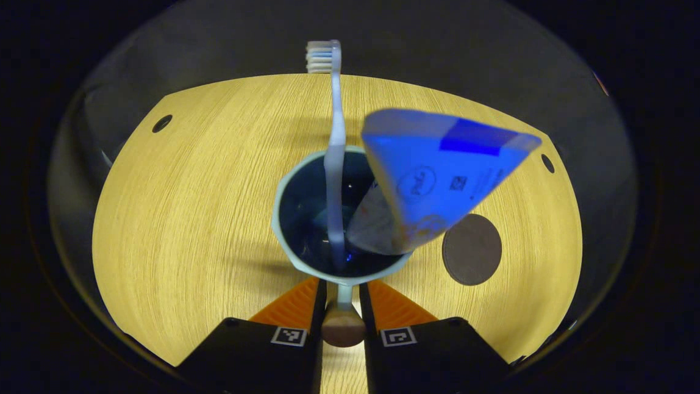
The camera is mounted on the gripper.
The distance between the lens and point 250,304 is eighteen centimetres.
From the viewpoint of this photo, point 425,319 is eight centimetres away.
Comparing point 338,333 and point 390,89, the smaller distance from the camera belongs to point 338,333.
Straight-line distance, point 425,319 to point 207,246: twenty-seven centimetres.
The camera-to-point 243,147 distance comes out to twenty-eight centimetres.
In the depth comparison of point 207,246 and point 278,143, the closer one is point 207,246.
